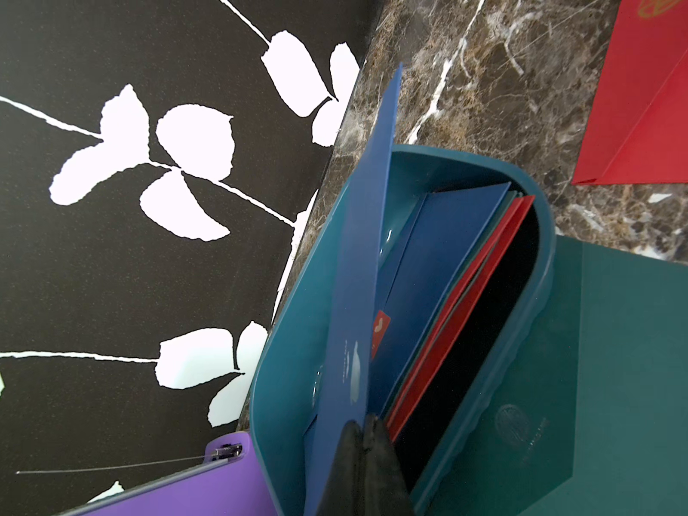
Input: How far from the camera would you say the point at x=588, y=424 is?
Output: 142mm
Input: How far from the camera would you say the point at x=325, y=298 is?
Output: 263mm
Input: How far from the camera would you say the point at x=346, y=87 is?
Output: 439mm
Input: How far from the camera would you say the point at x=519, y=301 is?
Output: 125mm
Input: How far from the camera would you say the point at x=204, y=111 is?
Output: 333mm
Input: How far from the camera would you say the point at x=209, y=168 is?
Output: 345mm
